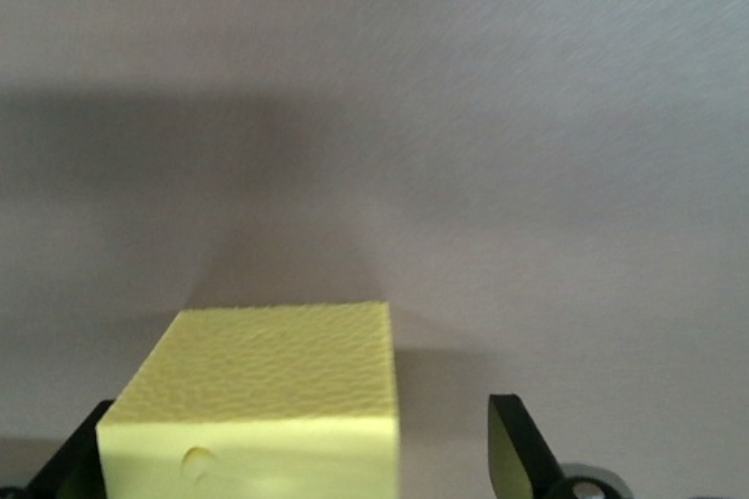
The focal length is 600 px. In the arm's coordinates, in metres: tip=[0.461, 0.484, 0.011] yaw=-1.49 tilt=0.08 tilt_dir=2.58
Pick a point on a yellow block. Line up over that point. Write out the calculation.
Yellow block: at (249, 442)
Where the gripper would land: (312, 407)
Gap right in the image ≈ -0.007 m
Gap up in the image ≈ 0.020 m, after correcting for the viewing angle (in raw pixels, the point is below the landing spot)
Image right, in the arm's axes = (cos(yaw), sin(yaw)) = (cos(-1.49), sin(-1.49)) = (0.081, -0.997)
Image up, in the arm's axes = (-sin(yaw), cos(yaw)) = (0.997, 0.081)
Move = gap right × image right + gap up × image up = -0.007 × (0.081, -0.997) + 0.020 × (0.997, 0.081) = (0.019, 0.009) m
Goal = tip + move = (0.461, 0.484) + (0.019, 0.009) = (0.480, 0.493) m
Length of the move = √(0.019² + 0.009²) = 0.021 m
Already lined up (within 0.02 m)? 0.021 ≥ 0.02, so no
